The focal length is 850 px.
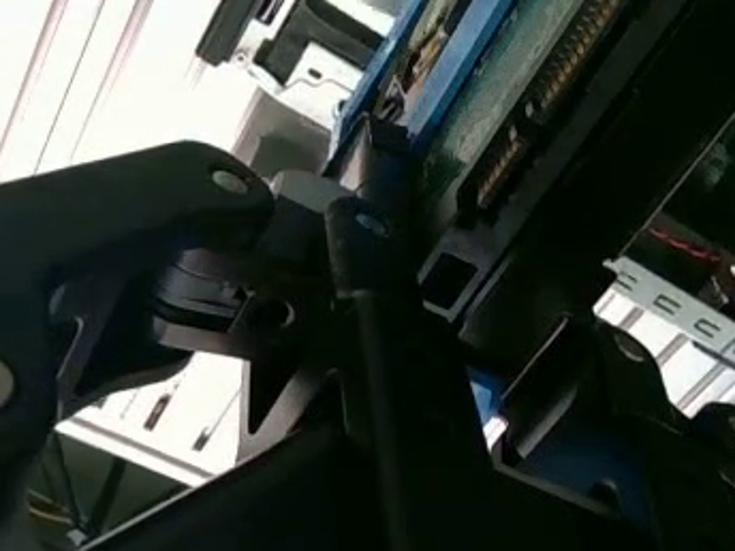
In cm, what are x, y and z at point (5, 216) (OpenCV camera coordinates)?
(-3.7, -0.6, 8.8)

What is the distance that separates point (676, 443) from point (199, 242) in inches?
2.45

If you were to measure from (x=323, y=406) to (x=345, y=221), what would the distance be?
3.1cm

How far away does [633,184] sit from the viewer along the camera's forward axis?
120 millimetres

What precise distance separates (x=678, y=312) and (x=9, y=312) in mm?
311

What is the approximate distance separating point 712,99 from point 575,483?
0.054m

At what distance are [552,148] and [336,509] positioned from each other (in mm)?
64

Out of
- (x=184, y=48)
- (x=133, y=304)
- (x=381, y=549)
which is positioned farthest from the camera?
(x=184, y=48)

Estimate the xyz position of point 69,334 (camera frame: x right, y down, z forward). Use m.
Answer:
(-0.033, 0.006, 0.094)

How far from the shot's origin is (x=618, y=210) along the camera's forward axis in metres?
0.122

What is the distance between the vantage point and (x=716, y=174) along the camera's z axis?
0.468 meters

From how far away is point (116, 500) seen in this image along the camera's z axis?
165.9cm

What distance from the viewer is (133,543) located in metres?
0.066

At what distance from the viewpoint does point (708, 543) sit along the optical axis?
0.084 metres

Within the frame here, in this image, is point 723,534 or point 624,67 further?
point 624,67

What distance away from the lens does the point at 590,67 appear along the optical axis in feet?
0.369

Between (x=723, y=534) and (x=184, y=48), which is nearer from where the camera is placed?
(x=723, y=534)

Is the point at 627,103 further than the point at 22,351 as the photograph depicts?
Yes

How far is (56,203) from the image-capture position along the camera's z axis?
0.093 m

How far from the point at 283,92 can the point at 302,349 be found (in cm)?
20.7

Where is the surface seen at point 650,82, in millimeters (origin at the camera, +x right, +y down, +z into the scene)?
(38, -26, 112)

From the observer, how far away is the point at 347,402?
88 millimetres

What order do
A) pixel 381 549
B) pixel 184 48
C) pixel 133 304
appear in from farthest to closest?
pixel 184 48 > pixel 133 304 > pixel 381 549
